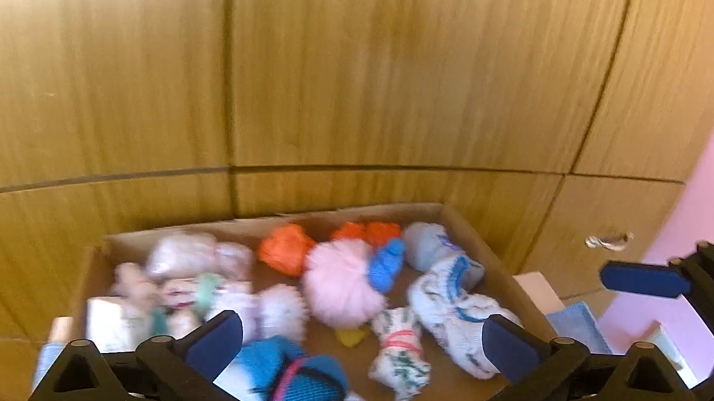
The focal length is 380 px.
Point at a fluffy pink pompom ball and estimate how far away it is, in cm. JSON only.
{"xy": [339, 295], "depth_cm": 24.6}
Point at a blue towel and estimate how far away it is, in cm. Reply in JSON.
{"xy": [575, 322], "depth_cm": 29.6}
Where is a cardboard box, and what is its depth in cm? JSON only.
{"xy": [453, 392], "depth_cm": 23.6}
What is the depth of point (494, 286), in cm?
28.0
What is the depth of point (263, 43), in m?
0.22
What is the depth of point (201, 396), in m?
0.07
